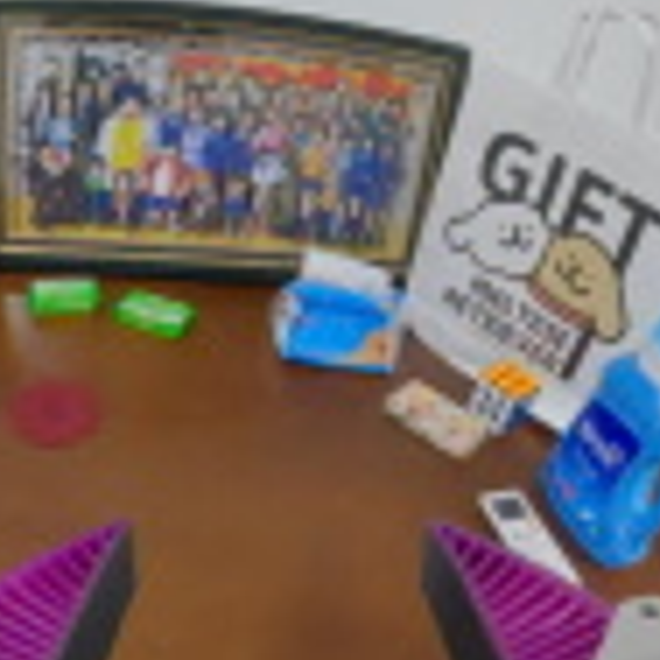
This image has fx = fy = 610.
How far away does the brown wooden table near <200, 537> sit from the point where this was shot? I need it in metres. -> About 0.477 m from the camera.
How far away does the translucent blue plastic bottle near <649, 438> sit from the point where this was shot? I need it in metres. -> About 0.480 m from the camera.
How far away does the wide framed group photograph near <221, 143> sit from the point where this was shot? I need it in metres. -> About 0.732 m from the camera.
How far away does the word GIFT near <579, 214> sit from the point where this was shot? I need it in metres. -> About 0.601 m from the camera.
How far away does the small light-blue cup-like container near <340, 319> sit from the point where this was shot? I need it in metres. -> About 0.692 m from the camera.
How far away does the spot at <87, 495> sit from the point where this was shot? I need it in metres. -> About 0.484 m from the camera.
